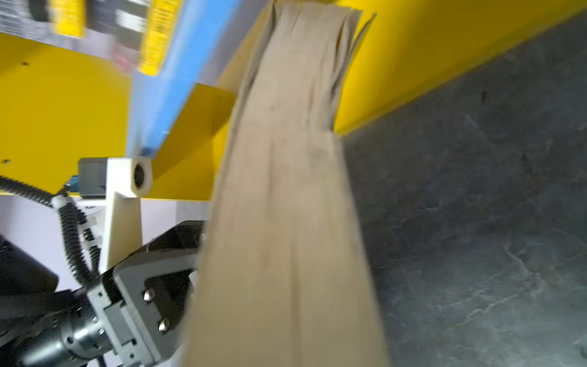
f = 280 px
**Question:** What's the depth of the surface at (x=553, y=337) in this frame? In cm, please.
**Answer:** Roughly 12.8 cm.

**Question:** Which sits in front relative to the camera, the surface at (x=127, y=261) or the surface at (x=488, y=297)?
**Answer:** That's the surface at (x=488, y=297).

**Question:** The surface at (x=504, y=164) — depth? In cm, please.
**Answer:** Maybe 14.4 cm.

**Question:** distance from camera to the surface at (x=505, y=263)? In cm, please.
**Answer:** It's about 14.2 cm away.

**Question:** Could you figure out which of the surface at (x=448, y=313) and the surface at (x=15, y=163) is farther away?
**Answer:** That would be the surface at (x=15, y=163).

